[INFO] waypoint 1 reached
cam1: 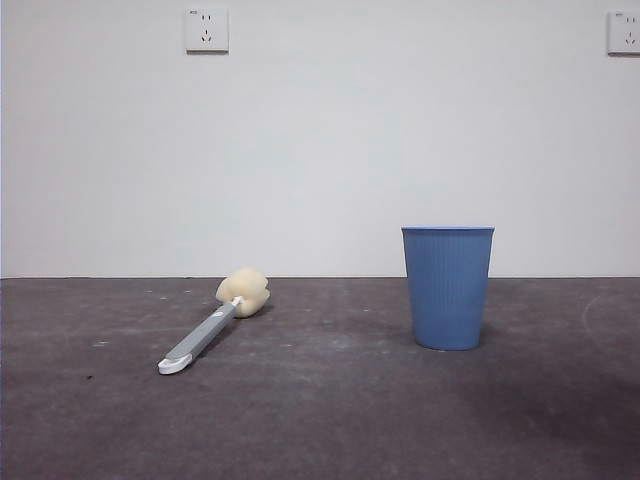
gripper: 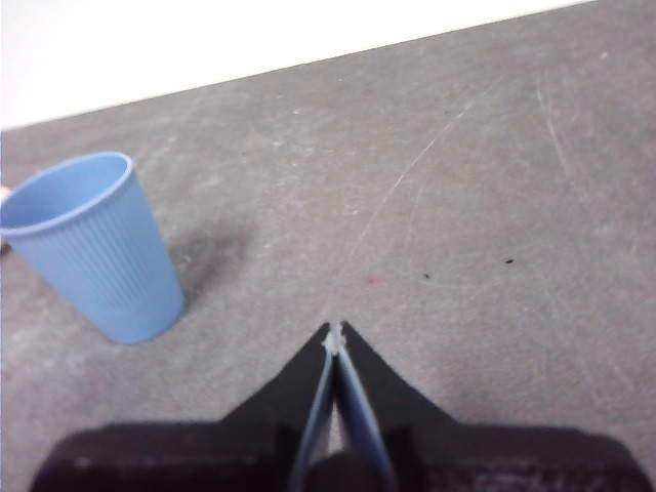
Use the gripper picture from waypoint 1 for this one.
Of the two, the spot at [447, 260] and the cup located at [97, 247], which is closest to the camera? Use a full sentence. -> Looking at the spot at [447, 260] and the cup located at [97, 247], what sits nearer the lens is the cup located at [97, 247].
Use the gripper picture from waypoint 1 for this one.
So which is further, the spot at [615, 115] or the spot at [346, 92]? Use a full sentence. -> As for the spot at [615, 115] and the spot at [346, 92], the farther away is the spot at [346, 92].
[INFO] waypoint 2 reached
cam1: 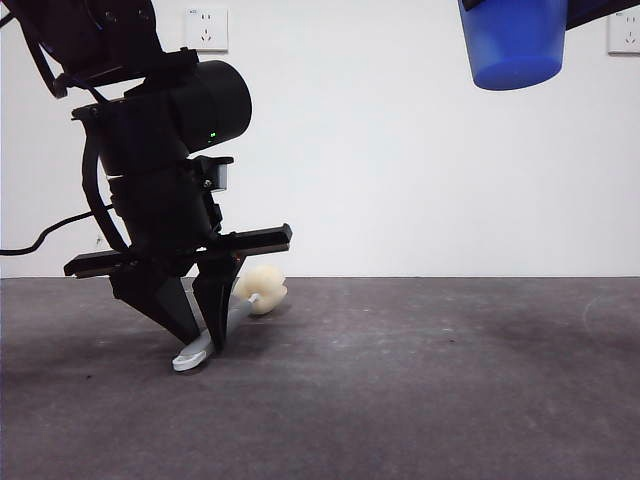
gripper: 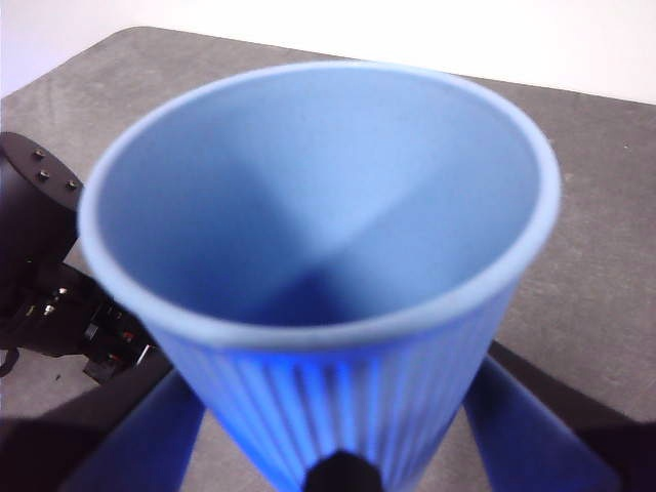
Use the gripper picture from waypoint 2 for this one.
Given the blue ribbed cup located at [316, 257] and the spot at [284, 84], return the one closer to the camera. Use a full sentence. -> Checking the blue ribbed cup located at [316, 257] against the spot at [284, 84], the one with less depth is the spot at [284, 84].
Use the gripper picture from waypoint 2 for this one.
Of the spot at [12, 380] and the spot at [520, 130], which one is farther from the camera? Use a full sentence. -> For the spot at [520, 130] versus the spot at [12, 380], the deeper object is the spot at [12, 380].
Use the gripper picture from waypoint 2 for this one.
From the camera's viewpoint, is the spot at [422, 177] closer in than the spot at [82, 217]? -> No.
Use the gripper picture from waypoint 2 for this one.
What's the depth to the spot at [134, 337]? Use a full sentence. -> The camera depth at the spot at [134, 337] is 33.0 cm.
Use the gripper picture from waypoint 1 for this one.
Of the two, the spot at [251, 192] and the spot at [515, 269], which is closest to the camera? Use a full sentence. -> Of the spot at [251, 192] and the spot at [515, 269], the shallower in depth is the spot at [515, 269].
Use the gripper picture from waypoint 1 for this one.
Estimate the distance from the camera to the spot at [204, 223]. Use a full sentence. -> The spot at [204, 223] is at a depth of 41.1 cm.
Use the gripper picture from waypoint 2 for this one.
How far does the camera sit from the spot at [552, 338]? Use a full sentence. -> The estimated depth of the spot at [552, 338] from the camera is 40.2 cm.
